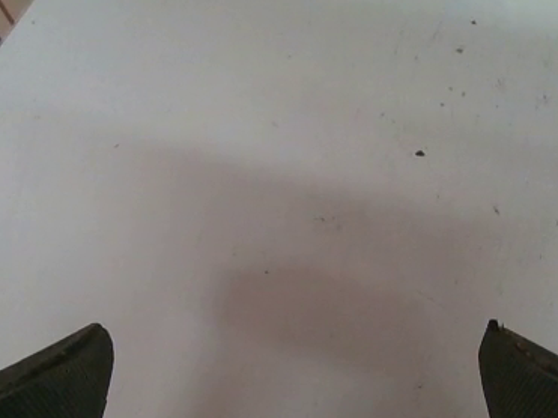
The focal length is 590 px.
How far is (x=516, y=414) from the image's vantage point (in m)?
0.119

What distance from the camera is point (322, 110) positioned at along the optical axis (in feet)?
0.806

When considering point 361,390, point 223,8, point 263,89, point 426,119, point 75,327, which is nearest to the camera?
point 361,390

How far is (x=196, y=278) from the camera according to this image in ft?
0.713

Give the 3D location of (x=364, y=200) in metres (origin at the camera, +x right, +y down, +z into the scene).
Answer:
(0.032, -0.003, 0.222)

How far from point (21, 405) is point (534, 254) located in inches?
6.62

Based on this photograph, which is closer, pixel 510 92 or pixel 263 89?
pixel 510 92

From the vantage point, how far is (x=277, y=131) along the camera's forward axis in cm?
24.4

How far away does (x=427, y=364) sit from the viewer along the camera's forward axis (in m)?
0.188

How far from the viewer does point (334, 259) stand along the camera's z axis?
0.696ft

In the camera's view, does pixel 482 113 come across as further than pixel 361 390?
Yes

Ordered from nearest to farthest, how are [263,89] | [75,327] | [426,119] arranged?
[75,327]
[426,119]
[263,89]

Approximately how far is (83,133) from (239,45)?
7.8 centimetres

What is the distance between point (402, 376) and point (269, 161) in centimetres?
9.9

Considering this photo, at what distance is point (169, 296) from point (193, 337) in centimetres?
1.9

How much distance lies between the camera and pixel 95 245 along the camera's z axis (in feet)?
0.758

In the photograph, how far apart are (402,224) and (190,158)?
9.0 centimetres

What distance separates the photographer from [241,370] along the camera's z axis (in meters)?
0.197

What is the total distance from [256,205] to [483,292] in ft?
0.293

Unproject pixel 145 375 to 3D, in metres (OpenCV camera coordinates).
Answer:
(-0.046, 0.058, 0.202)

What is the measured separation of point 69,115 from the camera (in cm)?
26.6

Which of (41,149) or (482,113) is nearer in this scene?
(482,113)

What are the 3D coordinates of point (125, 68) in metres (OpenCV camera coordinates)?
(-0.069, -0.062, 0.274)
